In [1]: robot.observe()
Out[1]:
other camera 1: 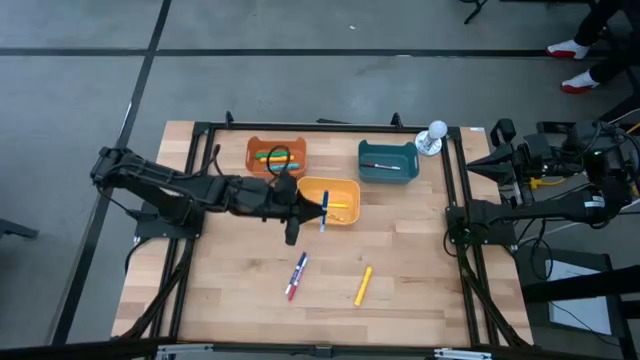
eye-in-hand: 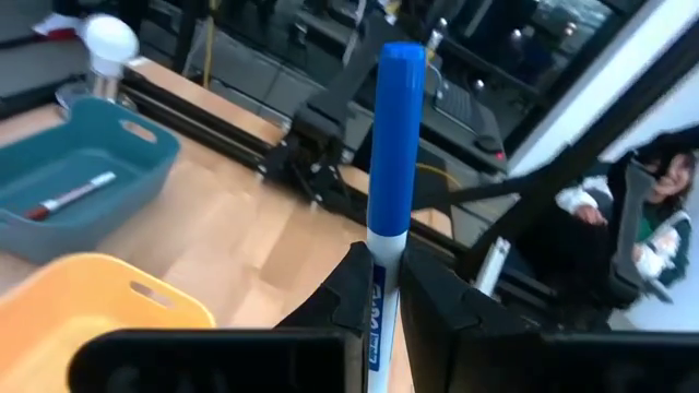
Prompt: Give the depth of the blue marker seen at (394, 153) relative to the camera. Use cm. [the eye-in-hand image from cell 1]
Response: Around 8.8 centimeters.

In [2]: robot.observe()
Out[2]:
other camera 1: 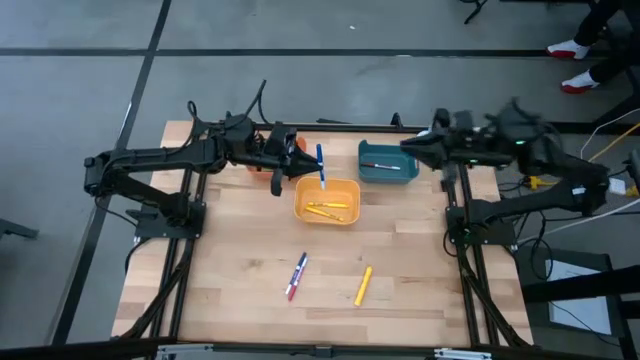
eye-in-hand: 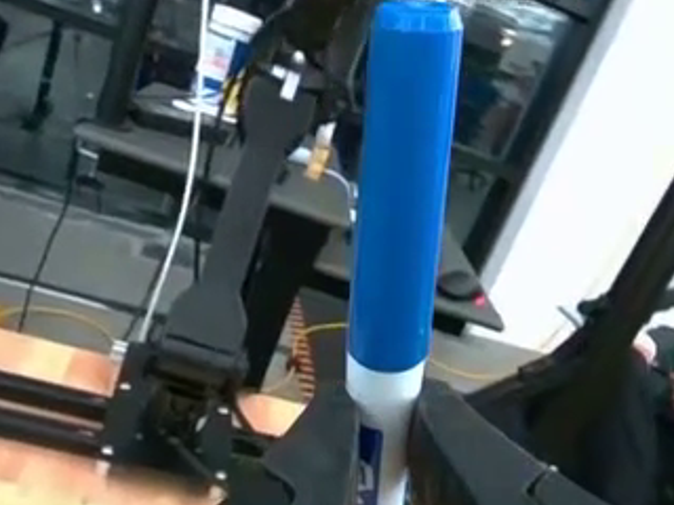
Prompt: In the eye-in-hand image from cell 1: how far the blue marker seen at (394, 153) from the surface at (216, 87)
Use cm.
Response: Around 237.4 centimeters.

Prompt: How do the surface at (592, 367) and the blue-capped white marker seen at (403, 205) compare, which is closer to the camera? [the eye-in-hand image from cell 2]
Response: The blue-capped white marker seen at (403, 205).

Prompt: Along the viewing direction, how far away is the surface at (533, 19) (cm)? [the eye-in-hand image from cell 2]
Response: Around 308.2 centimeters.

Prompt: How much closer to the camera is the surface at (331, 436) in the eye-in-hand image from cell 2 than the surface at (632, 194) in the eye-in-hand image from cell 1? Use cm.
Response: 54.5 centimeters.

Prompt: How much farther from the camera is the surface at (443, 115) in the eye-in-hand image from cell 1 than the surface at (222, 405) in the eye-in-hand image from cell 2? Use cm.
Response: 44.6 centimeters.

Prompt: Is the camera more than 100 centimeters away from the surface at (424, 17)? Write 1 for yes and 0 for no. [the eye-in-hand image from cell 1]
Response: 0

